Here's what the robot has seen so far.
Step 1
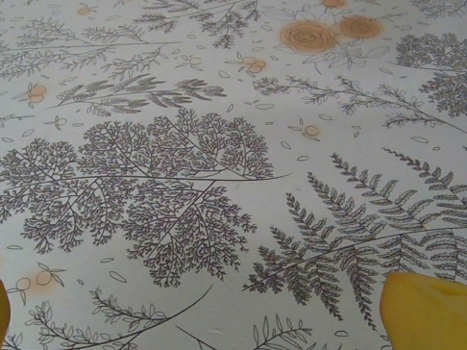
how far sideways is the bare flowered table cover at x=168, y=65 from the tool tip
left: 1.5 centimetres
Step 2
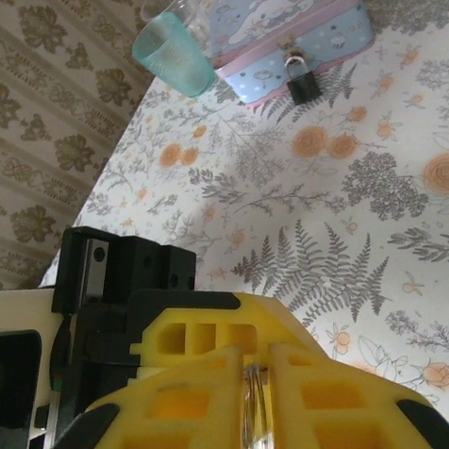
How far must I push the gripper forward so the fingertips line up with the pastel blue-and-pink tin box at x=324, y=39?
about 37.0 centimetres
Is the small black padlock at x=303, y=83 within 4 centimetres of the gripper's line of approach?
no
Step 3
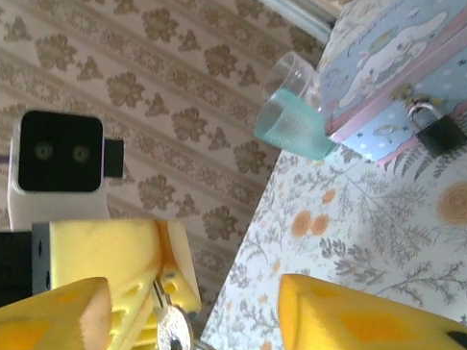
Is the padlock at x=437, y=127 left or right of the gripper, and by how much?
right: 22.8 centimetres
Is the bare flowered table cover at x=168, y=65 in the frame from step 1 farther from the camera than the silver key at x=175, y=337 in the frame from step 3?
yes
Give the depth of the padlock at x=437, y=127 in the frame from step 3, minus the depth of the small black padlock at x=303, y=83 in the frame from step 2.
-7.0 centimetres
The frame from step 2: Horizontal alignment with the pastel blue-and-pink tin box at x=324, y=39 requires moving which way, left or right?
right
